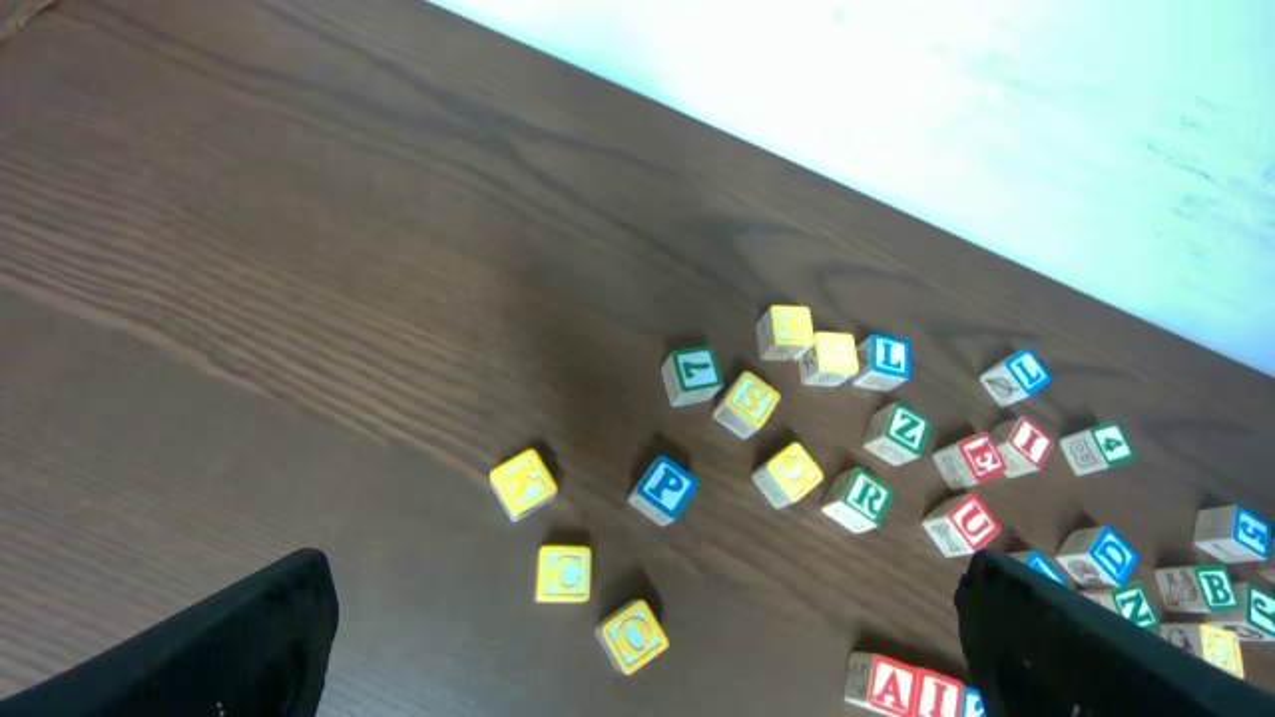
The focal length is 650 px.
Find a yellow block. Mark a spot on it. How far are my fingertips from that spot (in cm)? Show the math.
Where the fingertips would meet: pixel (635, 588), depth: about 9.5 cm
Yellow block: pixel (524, 486), depth: about 38.0 cm
Ahead = object depth - fingertip depth = 38.0 - 9.5 = 28.5 cm
Right of the fingertips: about -6.8 cm
Down from the fingertips: about 4.1 cm
Straight-line distance = sqrt(ahead^2 + right^2 + down^2) = sqrt(28.5^2 + (-6.8)^2 + 4.1^2) = 29.6 cm
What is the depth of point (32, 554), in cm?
34.4
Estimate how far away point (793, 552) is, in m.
0.43
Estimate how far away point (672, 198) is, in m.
0.52
